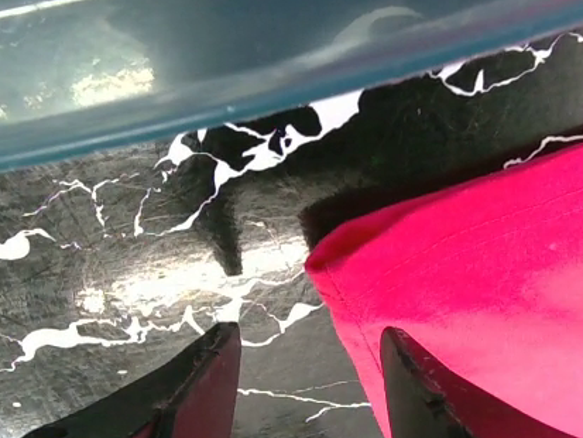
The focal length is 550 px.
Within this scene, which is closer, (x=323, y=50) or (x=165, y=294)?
(x=323, y=50)

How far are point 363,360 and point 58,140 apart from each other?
10.8cm

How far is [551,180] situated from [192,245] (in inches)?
3.95

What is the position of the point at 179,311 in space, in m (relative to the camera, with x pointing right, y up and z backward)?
(-0.034, -0.028, -0.166)

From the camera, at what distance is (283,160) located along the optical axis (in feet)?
0.475

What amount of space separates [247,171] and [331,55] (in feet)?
0.117

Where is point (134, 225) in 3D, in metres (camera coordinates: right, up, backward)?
(-0.042, -0.002, -0.151)

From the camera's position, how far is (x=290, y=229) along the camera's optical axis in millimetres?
155

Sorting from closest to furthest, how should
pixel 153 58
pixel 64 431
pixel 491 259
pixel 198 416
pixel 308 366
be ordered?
pixel 64 431 → pixel 198 416 → pixel 153 58 → pixel 491 259 → pixel 308 366

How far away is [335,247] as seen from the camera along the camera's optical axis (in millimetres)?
154

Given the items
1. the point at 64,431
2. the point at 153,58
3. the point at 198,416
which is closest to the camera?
the point at 64,431

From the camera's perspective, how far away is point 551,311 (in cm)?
16.7

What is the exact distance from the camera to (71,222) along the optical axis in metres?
0.149

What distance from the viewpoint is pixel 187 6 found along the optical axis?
12.6cm

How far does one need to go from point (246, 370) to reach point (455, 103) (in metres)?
0.105

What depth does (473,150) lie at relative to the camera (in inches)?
5.78

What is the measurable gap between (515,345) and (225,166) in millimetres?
108

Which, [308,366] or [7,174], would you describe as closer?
[7,174]

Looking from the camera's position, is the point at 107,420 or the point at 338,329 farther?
the point at 338,329

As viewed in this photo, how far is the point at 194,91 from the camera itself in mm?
134

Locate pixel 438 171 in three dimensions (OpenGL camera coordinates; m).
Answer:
(0.040, 0.013, -0.149)

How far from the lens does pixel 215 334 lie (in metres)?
0.137
